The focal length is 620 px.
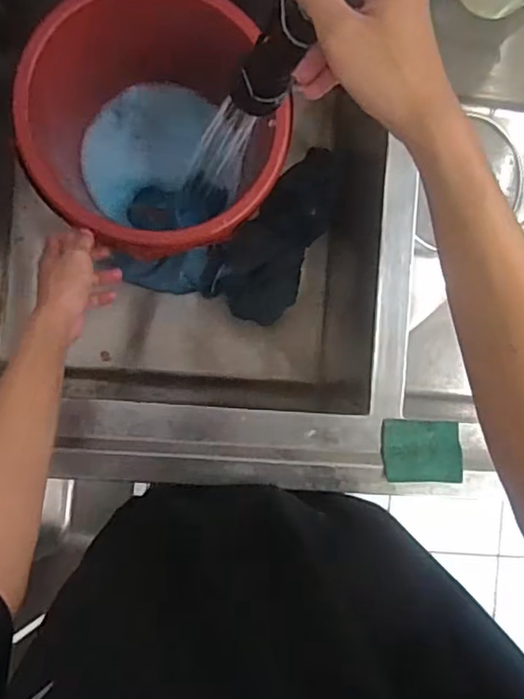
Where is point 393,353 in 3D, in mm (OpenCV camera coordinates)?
(150, 5, 702)

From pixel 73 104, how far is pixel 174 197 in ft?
0.630

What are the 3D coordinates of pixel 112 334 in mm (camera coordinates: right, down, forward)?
(-261, -28, 1092)

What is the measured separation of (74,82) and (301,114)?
0.345 m

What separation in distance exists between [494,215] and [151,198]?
665mm

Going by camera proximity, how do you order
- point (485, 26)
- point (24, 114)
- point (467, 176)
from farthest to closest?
point (485, 26) > point (24, 114) > point (467, 176)

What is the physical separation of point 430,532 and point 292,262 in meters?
0.460

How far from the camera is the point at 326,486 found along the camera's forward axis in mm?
682

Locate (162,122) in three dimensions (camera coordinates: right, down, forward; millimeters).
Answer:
(-150, -342, 915)

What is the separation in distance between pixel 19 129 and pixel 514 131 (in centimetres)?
81.9

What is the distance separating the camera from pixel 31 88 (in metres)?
0.673

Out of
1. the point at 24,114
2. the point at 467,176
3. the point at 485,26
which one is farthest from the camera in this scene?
the point at 485,26

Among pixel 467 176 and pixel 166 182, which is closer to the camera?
pixel 467 176

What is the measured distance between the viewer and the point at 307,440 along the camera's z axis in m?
0.691

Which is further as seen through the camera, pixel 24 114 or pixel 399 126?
pixel 24 114

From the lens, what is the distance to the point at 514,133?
105.3 centimetres

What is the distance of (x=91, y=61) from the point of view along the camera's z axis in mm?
864

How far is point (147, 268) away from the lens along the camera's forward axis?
2.919 ft

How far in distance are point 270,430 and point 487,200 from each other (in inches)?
15.92

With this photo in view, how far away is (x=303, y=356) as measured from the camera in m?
0.982

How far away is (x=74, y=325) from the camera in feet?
2.006

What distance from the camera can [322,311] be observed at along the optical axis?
3.206 ft

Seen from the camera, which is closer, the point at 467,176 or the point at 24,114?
the point at 467,176
